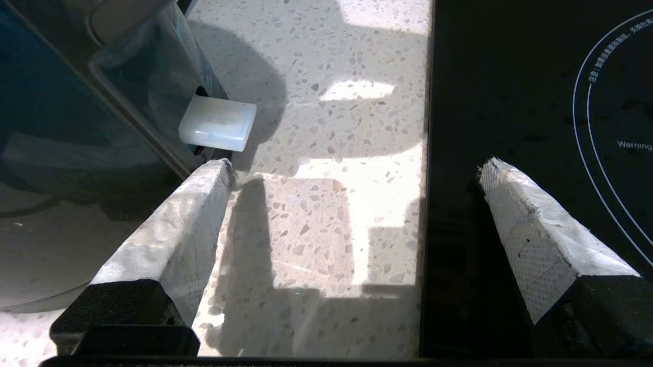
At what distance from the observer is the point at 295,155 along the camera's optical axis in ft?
0.524

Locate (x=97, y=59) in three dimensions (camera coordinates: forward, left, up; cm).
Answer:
(7.3, 5.1, 2.9)

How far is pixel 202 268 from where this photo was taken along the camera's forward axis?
10.0cm

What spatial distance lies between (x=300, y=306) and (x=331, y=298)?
0.042ft

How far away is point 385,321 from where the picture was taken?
0.125 meters

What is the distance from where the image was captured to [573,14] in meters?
0.180

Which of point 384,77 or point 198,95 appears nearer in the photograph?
point 198,95

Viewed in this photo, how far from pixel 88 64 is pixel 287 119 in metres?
0.102

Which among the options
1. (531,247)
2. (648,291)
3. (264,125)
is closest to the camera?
(648,291)

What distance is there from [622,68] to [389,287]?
0.521 ft

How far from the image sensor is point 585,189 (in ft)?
0.444

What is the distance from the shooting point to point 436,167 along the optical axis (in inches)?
5.82

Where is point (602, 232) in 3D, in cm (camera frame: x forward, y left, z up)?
(12.7, -10.7, -1.7)

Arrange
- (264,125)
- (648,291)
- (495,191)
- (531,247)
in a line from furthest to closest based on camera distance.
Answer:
(264,125), (495,191), (531,247), (648,291)

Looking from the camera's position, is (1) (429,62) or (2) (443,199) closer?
(2) (443,199)

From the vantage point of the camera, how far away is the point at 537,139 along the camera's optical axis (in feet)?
0.486

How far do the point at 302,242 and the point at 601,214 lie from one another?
12.1cm

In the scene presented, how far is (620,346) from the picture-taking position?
0.064 meters

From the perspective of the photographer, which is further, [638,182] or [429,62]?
[429,62]

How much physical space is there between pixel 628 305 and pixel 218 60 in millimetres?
201

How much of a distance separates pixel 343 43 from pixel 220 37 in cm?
7.4

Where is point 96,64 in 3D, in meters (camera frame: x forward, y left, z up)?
(0.074, 0.052, 0.028)

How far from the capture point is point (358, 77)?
0.588 ft
